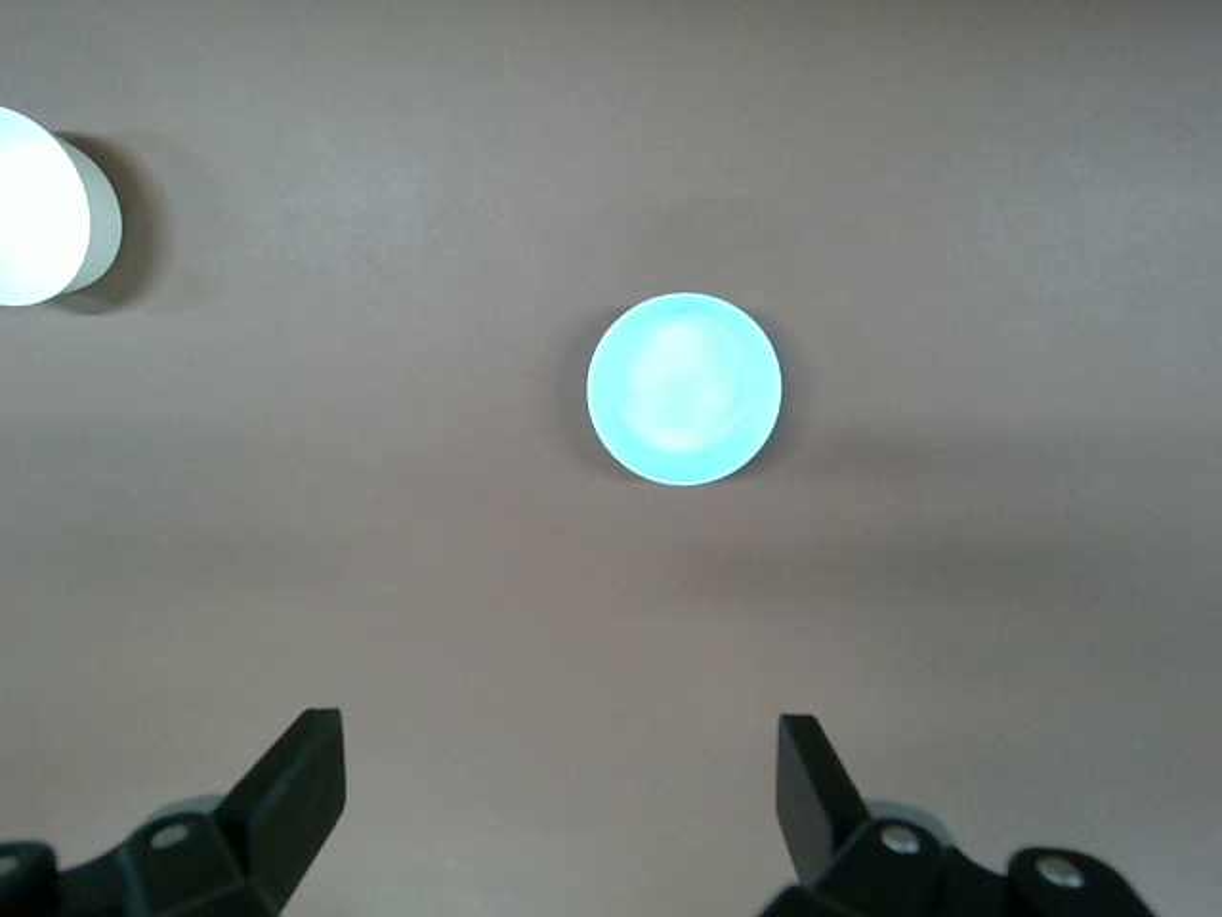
the blue bowl at <686, 388> width across = 122 millimetres.
camera depth of the white bowl at <33, 207> = 470 millimetres.
sensor-to-blue bowl at <686, 388> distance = 494 millimetres.
